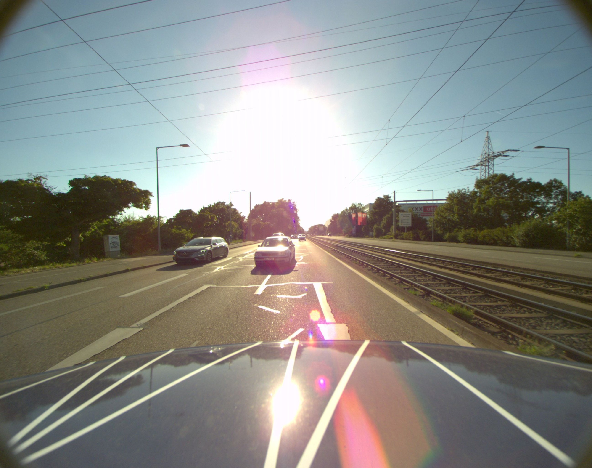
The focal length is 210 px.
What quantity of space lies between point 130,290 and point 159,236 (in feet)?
48.8

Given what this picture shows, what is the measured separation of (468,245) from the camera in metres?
24.7

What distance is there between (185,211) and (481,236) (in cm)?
3413

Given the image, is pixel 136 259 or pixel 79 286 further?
pixel 136 259

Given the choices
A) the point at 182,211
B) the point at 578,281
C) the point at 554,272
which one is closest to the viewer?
the point at 578,281

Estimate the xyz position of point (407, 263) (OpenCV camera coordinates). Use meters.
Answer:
(5.69, 1.40, 10.74)

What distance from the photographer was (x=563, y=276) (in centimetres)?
775

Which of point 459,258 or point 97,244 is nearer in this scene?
point 459,258

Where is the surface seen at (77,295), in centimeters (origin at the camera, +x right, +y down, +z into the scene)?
(-659, 176, 623)

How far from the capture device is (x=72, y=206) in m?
10.1

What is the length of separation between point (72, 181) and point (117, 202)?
1.93m

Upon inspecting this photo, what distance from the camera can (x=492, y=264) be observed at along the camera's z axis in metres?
10.6

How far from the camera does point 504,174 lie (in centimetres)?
3105

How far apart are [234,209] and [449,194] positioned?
43.7 meters

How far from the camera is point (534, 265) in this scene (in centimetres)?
1024

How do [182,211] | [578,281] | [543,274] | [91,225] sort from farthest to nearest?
[182,211]
[91,225]
[543,274]
[578,281]

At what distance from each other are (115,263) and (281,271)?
959 centimetres

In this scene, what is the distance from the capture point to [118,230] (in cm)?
1842

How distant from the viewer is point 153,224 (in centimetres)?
1994

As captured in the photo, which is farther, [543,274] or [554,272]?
[554,272]

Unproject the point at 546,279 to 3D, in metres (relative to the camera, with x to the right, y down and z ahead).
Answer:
(8.59, 1.49, 7.15)

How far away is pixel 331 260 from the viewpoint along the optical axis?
12342mm

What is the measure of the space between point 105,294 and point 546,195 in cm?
4574
